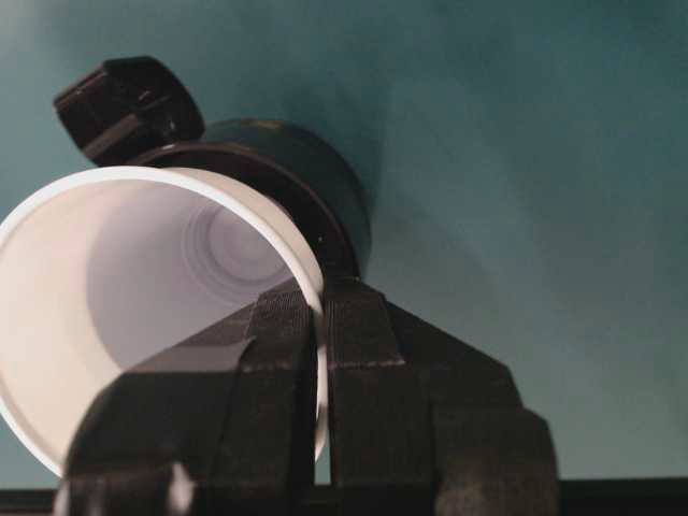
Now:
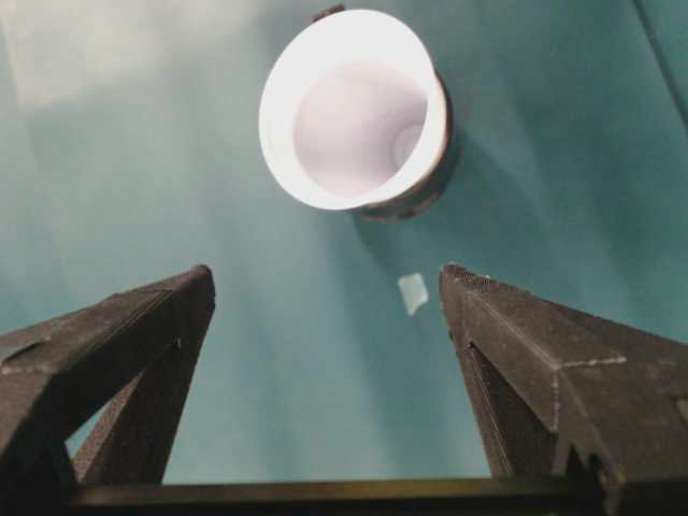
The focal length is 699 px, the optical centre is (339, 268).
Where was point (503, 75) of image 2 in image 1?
[473, 106]
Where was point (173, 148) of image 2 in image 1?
out of view
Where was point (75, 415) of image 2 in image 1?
on the gripper
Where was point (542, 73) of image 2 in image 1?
[536, 100]
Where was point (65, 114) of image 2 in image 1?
out of view
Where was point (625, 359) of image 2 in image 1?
on the gripper
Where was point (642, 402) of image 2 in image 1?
on the gripper
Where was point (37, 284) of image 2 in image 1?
out of view
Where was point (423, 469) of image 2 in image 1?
out of view
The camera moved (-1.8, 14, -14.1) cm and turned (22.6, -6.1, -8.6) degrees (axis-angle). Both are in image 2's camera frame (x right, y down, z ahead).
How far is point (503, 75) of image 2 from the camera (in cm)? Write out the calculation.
Match in image 1: (473, 106)
Lens distortion: small
With the camera's turn undone = (473, 106) rotated by (-22.6, 6.1, 8.6) degrees = (554, 413)
Shift in y = 413 − 75 = 338 px
Pixels from centre = 413 − 268 = 145 px
Depth = (focal length × move down − pixels from centre × move ahead) ÷ shift = (699 × 14 − 145 × (-14.1)) ÷ 338 = (9786 − (-2044.5)) ÷ 338 = 11830.5 ÷ 338 = 35.0 cm
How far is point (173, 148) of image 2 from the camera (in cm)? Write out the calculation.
Match in image 1: out of view, so can't triangulate
Estimated depth ≈ 38.4 cm
